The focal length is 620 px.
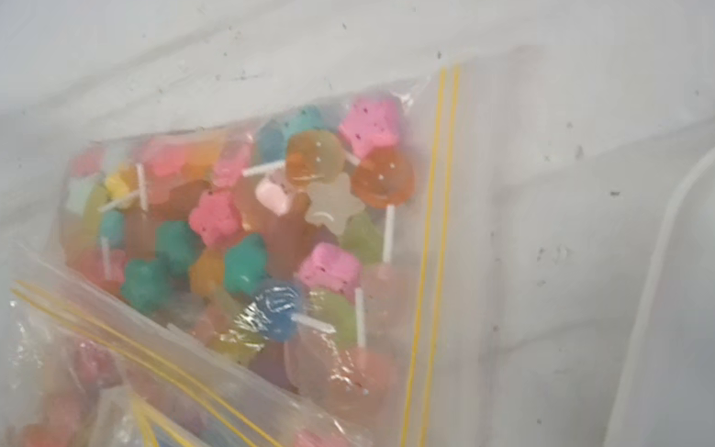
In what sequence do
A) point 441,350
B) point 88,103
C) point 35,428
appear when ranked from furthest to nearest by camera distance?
point 88,103 → point 35,428 → point 441,350

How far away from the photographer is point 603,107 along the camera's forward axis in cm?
22.1

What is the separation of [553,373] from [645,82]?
0.093 m

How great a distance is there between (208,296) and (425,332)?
8.5cm

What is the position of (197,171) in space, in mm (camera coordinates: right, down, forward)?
(-69, -20, 258)

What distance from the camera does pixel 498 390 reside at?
0.197 m

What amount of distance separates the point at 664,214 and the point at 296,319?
117mm

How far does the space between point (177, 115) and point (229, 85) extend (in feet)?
0.104

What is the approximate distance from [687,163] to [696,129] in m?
0.011

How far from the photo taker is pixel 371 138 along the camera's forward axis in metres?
0.240

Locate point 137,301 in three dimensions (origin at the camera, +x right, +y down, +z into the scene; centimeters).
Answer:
(-9.4, 3.1, 24.8)

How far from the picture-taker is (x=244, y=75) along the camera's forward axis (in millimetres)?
297

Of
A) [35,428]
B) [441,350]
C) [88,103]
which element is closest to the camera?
[441,350]

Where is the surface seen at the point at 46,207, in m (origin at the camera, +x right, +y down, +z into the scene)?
(-0.175, -0.009, 0.325)

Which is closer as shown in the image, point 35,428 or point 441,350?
point 441,350

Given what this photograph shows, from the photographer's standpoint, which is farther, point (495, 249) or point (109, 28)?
point (109, 28)

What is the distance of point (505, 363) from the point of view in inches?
7.86

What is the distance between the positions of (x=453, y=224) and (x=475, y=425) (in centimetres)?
6.5

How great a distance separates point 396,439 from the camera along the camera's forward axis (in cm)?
20.0

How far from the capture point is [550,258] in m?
0.208

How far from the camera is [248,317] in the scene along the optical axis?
0.744ft

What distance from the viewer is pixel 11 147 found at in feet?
1.186

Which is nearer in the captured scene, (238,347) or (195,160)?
(238,347)
